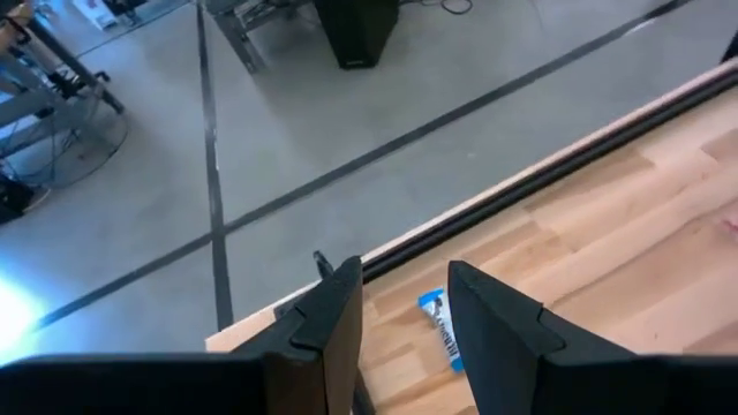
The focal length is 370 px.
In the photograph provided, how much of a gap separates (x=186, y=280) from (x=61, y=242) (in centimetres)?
115.0

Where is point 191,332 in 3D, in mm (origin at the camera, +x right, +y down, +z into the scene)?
(-766, 516, 1577)

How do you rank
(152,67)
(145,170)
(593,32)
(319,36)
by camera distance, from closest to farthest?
1. (593,32)
2. (145,170)
3. (319,36)
4. (152,67)

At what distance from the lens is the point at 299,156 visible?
2.055 m

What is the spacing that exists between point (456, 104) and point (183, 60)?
2620 millimetres

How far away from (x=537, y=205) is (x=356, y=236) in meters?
1.160

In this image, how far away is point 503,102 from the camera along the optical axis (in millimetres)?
1840

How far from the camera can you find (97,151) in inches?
109.06

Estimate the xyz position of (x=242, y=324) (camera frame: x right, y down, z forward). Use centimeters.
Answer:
(-18.0, 15.7, 51.6)

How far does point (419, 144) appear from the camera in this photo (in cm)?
183.8

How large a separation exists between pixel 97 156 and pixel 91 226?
0.756 meters

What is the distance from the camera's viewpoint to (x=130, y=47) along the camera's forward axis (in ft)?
12.862

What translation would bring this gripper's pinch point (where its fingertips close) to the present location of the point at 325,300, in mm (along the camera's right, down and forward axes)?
(-20, 0, -32)

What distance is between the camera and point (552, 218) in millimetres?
474

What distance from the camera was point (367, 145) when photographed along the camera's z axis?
76.56 inches

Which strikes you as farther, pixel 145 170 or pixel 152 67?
pixel 152 67

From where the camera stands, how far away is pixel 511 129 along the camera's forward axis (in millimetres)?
1713

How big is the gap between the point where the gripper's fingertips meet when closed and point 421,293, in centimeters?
37.1

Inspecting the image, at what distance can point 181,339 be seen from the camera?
5.165 feet

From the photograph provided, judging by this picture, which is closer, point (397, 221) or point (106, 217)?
point (397, 221)

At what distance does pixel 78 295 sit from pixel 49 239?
0.680m

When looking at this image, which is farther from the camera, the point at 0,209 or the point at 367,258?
the point at 0,209

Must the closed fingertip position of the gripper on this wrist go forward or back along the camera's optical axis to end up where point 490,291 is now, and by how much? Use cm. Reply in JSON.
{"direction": "back", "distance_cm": 2.6}

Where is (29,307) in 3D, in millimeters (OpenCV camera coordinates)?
(-1863, 522, 2009)

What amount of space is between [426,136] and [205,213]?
1236mm

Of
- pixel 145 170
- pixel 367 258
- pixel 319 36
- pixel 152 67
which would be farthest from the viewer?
pixel 152 67

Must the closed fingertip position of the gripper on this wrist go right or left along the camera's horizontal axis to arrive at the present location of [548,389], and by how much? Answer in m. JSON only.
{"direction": "right", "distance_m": 0.017}
